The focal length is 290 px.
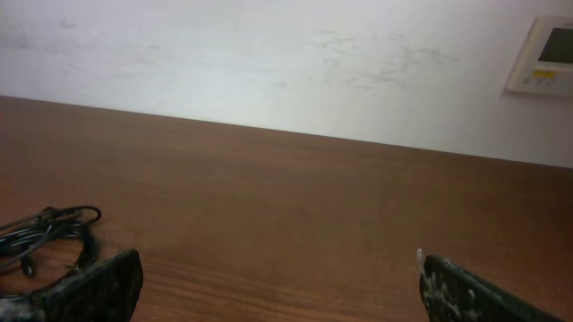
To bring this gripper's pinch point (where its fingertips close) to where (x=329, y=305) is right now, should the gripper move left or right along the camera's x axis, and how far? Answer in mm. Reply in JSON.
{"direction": "right", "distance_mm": 44}

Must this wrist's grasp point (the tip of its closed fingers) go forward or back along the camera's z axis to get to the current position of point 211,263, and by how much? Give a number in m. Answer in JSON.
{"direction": "forward", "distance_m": 0.212}

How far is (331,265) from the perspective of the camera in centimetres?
31.8

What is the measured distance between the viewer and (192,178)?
17.52 inches

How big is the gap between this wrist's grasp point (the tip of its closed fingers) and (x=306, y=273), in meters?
0.228

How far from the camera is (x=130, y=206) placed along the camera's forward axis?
0.376 metres

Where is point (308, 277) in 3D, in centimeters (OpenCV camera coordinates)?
(2.5, 12.2, 30.1)

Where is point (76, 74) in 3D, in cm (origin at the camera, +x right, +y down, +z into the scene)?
(-45.4, -18.7, 63.0)

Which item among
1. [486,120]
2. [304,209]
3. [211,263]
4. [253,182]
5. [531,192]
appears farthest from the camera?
[486,120]

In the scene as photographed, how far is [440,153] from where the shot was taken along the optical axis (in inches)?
23.90

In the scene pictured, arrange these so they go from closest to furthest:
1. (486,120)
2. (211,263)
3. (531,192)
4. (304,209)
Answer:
(211,263) < (304,209) < (531,192) < (486,120)

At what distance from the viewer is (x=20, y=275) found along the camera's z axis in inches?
10.84

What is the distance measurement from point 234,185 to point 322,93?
0.275 m

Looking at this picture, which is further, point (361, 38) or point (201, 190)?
point (361, 38)

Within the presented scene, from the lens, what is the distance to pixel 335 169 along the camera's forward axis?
1.658ft

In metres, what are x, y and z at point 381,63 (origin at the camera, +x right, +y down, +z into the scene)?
(0.185, -0.181, 0.547)

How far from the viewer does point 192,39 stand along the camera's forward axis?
1.864 ft

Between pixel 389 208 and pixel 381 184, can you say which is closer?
pixel 389 208

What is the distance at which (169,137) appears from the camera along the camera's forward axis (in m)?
0.561

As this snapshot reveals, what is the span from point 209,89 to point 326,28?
26.5 centimetres

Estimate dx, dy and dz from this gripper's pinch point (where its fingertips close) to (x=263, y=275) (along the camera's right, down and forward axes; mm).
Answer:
(-21, 84, 202)

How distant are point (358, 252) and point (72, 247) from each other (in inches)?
12.38

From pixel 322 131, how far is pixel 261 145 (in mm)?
144

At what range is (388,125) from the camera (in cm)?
60.2

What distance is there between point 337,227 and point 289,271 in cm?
9.7

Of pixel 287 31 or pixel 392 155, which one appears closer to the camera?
pixel 287 31

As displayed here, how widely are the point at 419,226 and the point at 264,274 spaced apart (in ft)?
0.729
